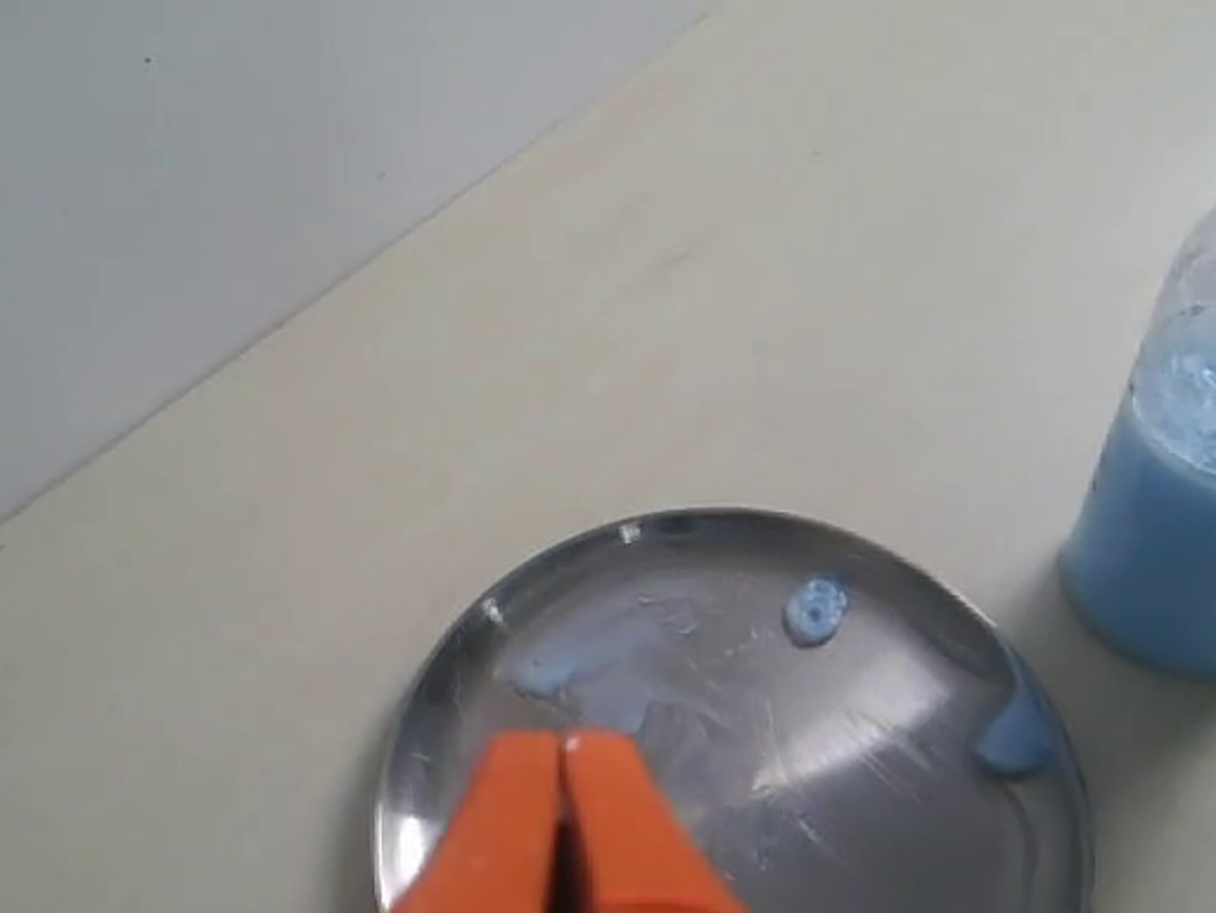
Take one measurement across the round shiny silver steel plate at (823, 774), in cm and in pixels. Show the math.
Real span ≈ 25.9 cm
Edge pixels: (432, 657), (1092, 879)
Span in pixels = √((1092 − 432)² + (879 − 657)²) = 696 px
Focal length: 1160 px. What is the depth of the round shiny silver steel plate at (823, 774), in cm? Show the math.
Depth = focal length × real span / span in pixels = 1160 × 25.9 / 696 = 43.2 cm
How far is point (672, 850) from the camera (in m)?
0.093
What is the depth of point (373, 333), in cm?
63.2
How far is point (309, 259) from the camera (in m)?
0.636
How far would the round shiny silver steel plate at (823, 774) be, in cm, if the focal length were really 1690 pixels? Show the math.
Depth = focal length × real span / span in pixels = 1690 × 25.9 / 696 = 62.9 cm
